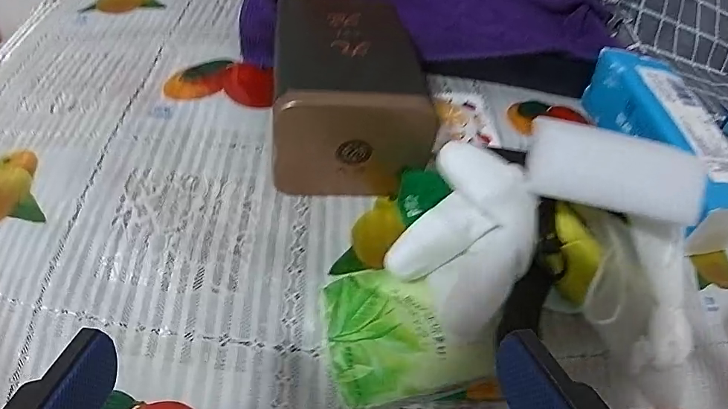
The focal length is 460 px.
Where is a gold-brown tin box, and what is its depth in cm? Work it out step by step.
Location: (349, 100)
Edges: (274, 94), (430, 94)
Apparent size = 430 - 274 = 156 px
Physical size ≈ 7.5 cm
Distance from the camera = focal length × physical size / apparent size = 460 × 7.5 / 156 = 22.1 cm
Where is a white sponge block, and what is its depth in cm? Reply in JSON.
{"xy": [619, 166], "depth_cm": 15.4}
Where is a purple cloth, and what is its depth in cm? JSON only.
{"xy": [427, 0], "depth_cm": 41.1}
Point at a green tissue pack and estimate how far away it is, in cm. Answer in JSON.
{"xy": [390, 341], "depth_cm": 17.0}
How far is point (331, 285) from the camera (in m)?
0.188
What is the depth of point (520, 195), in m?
0.174
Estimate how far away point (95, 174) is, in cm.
24.9
